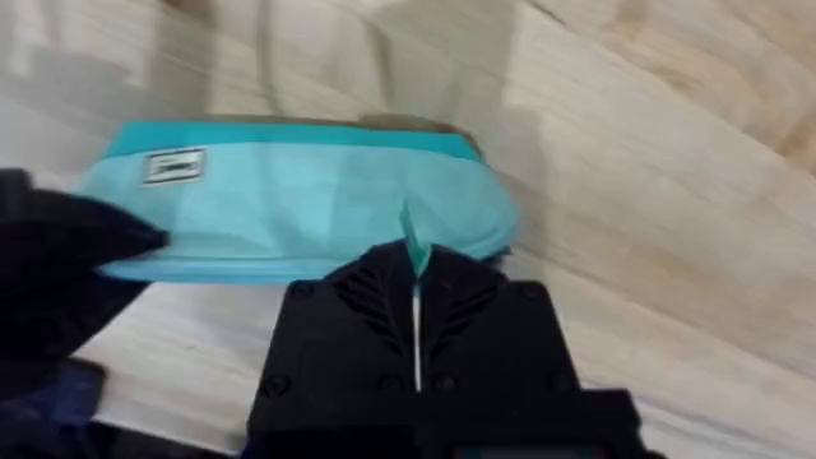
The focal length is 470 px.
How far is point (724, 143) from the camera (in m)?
0.295
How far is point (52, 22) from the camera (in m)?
0.250
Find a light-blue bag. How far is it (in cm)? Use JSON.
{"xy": [276, 198], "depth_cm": 23.6}
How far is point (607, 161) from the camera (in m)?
0.299
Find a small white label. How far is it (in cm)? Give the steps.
Position in the image: (174, 166)
Opposite edges: (145, 169), (205, 162)
Apparent size = sqrt((205 - 145)**2 + (169 - 162)**2) = 60 px
Physical size ~ 3.2 cm
Distance from the camera = focal length * physical size / apparent size = 470 * 3.2 / 60 = 25.1 cm
